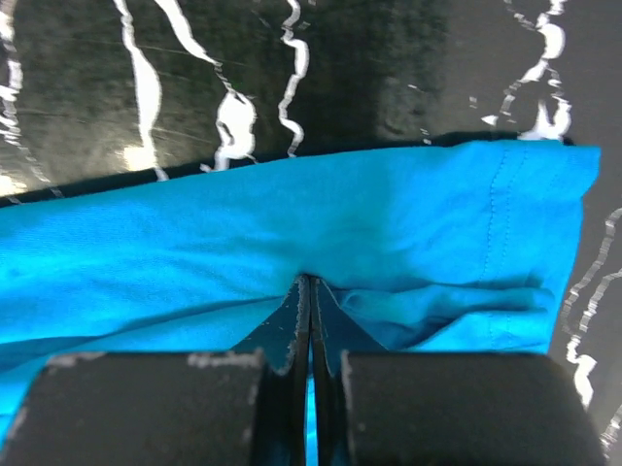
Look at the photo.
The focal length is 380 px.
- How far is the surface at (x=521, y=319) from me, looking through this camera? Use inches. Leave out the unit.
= 5.6
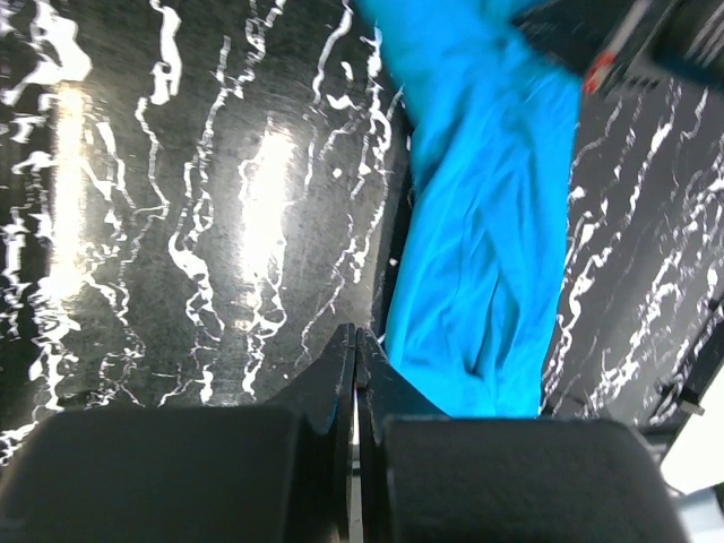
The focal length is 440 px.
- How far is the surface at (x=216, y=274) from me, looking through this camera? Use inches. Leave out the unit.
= 12.5
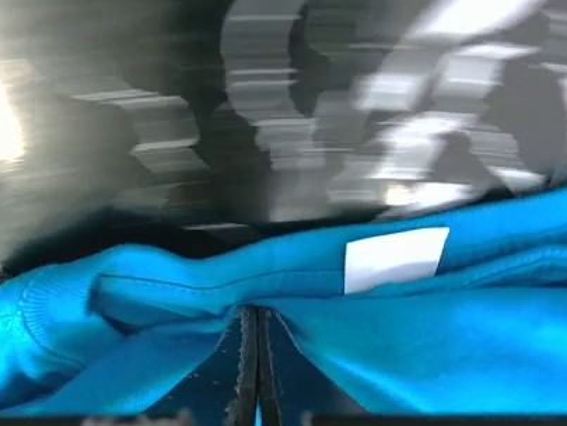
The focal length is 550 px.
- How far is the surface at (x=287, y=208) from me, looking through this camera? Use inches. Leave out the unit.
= 5.0
